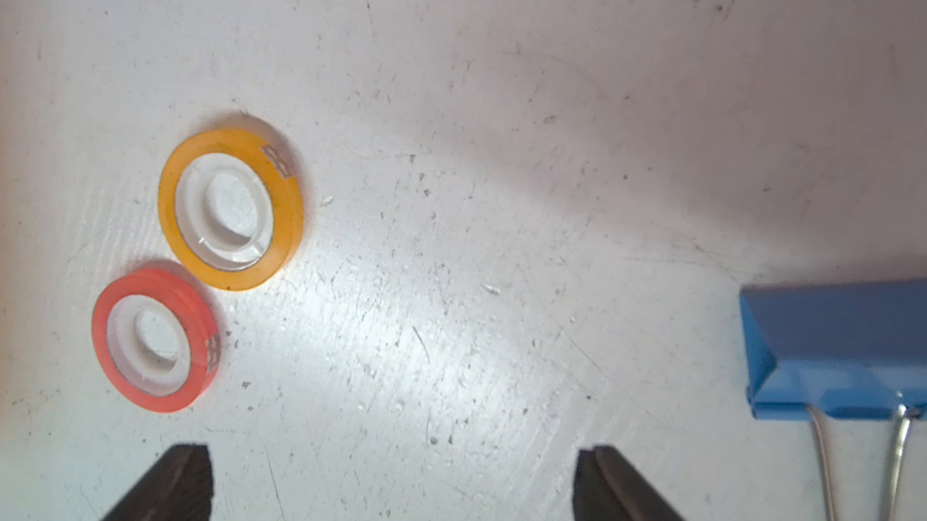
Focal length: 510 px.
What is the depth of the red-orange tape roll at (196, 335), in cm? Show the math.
Physical span ~ 5.3 cm
Edge pixels: (119, 279), (195, 400)
Apparent span = sqrt((195 - 119)**2 + (400 - 279)**2) = 143 px
Depth = focal length * physical span / apparent span = 510 * 5.3 / 143 = 18.9 cm
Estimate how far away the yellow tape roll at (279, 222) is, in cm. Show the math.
Physical span ~ 5.3 cm
Edge pixels: (181, 144), (277, 271)
Apparent span = sqrt((277 - 181)**2 + (271 - 144)**2) = 159 px
Depth = focal length * physical span / apparent span = 510 * 5.3 / 159 = 17.0 cm
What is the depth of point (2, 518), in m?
0.256
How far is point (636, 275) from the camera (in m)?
0.152
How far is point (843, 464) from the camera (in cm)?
14.6
